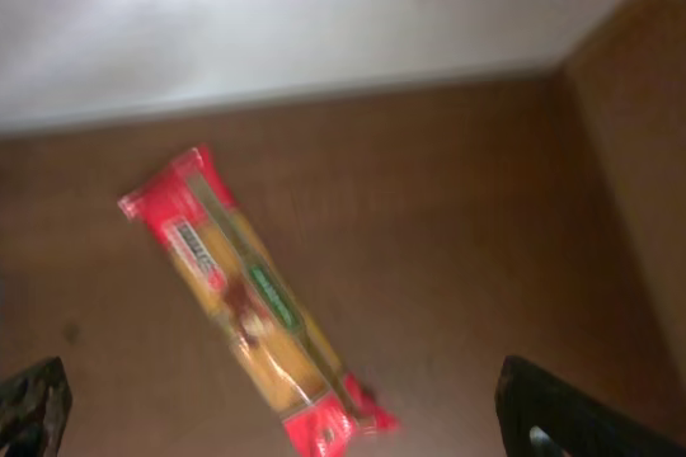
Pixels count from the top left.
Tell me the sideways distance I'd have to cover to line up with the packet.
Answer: Right by 3.4cm
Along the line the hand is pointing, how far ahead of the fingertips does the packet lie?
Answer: 17.3cm
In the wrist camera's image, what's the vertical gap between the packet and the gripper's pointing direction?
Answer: Down by 20.7cm
